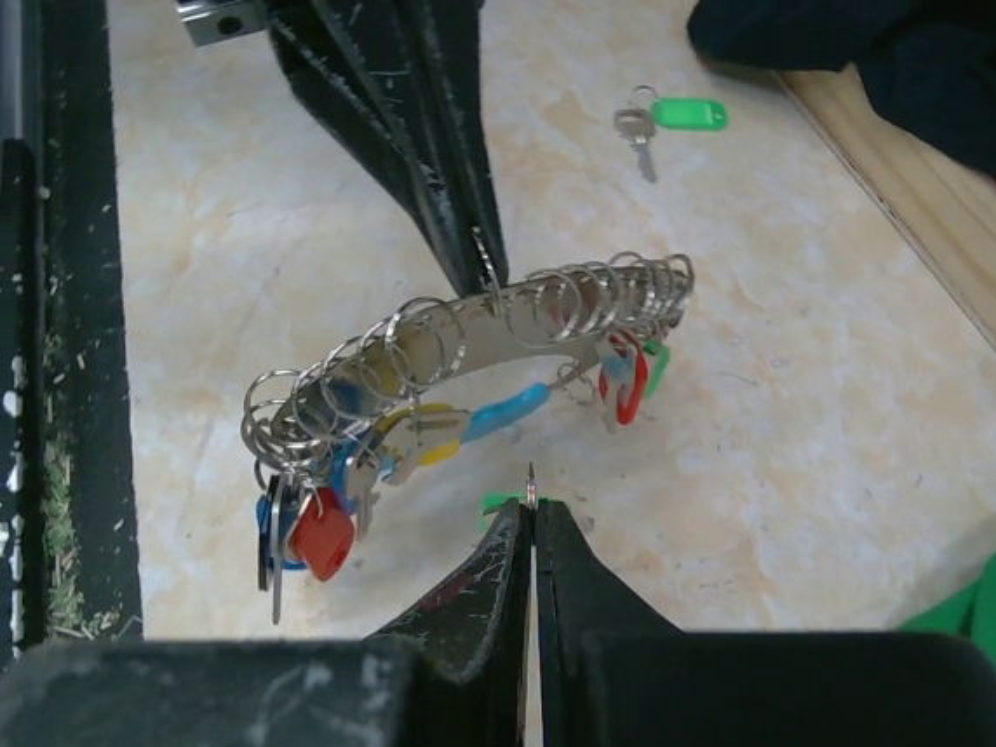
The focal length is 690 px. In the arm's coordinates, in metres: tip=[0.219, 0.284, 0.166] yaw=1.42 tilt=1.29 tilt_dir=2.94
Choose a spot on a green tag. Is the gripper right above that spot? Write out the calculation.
Green tag: pixel (683, 114)
Spot straight below the gripper: (481, 614)
Gap right in the image ≈ 0.106 m
Gap up in the image ≈ 0.293 m
Image right, in the arm's axes = (cos(yaw), sin(yaw)) = (cos(1.42), sin(1.42)) = (0.150, 0.989)
Image up, in the arm's axes = (-sin(yaw), cos(yaw)) = (-0.989, 0.150)
Move = gap right × image right + gap up × image up = 0.106 × (0.150, 0.989) + 0.293 × (-0.989, 0.150) = (-0.274, 0.149) m
New position = tip + move = (0.219, 0.284) + (-0.274, 0.149) = (-0.055, 0.433) m
Length of the move = √((-0.274)² + 0.149²) = 0.312 m
Lined up (within 0.02 m)? 0.312 ≥ 0.02, so no
